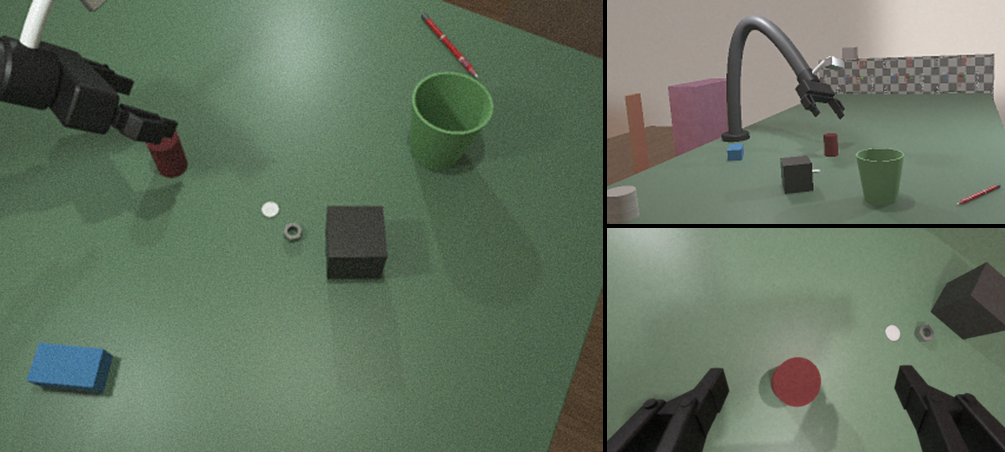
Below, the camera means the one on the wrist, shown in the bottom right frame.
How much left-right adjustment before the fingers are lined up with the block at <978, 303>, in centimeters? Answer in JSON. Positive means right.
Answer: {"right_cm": 18}
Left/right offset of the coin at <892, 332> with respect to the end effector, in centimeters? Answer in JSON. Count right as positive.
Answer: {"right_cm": 10}
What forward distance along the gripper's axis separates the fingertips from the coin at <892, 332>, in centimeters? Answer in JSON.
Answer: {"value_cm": 13}
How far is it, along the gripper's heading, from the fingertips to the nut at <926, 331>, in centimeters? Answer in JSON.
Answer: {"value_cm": 14}
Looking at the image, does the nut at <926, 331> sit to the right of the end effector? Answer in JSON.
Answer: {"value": true}
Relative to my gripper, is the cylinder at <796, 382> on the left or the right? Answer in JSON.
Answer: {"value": "left"}
